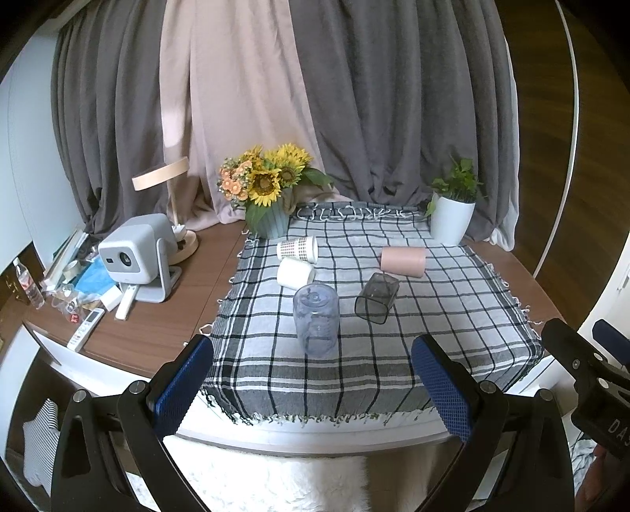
<question>From the camera's angle, does the plain white cup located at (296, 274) head right if it's pushed away from the projector?</question>
<answer>Yes</answer>
<question>Suppose a pointer is wrongly resting on the projector instead of the plain white cup. To fix it, should it slide left or right in the picture?</question>
<answer>Right</answer>
